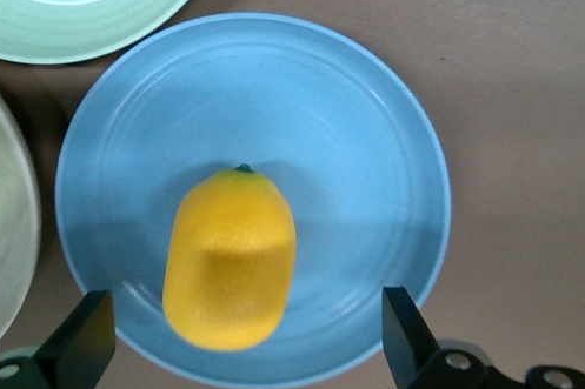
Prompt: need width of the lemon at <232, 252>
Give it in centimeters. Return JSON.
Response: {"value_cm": 5.4}

